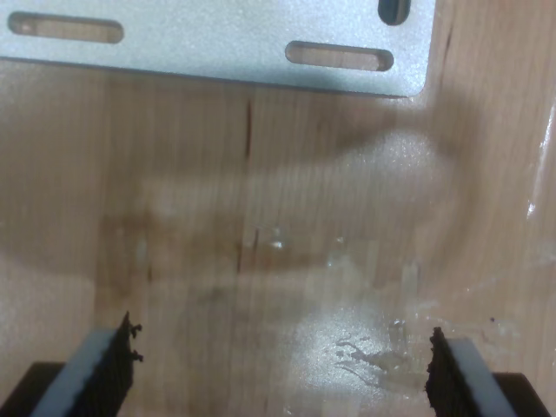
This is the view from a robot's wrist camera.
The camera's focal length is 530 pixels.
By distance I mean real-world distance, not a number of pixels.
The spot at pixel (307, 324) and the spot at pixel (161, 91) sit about 8 centimetres from each other.
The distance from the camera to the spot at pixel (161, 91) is 15 centimetres.
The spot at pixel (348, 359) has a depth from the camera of 17 centimetres.
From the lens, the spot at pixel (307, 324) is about 17 centimetres away.
